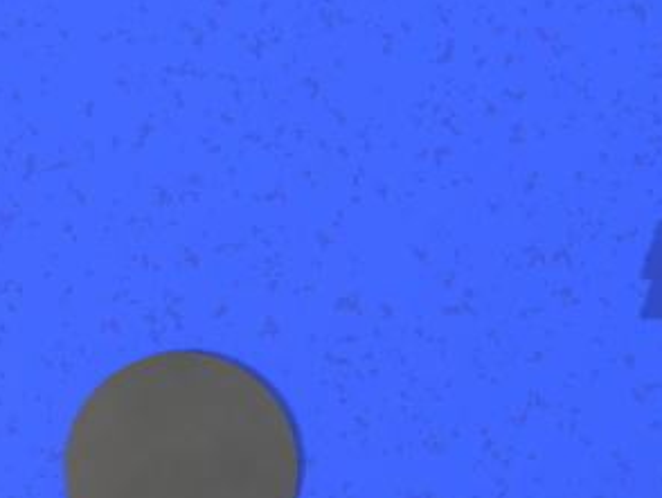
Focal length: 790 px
Camera distance of the spot at [611, 107], in cm? Roughly is fine. Leave out the unit. Answer: 32
What is the distance between the camera and the coaster @ [181, 467], in cm? Roughly is fine. Leave out the unit. Answer: 30
What's the z-distance of the spot at [431, 460] from the camera, in cm? Roughly is fine. Leave out the unit. Answer: 31
Guess how far the spot at [311, 39] is from the lens. (Unit: cm) Roughly is fine. Leave out the unit. Answer: 31
Between the coaster @ [181, 467] and the spot at [113, 386], what's the distance, in cm? Roughly is fine. Leave out the unit. Answer: 4
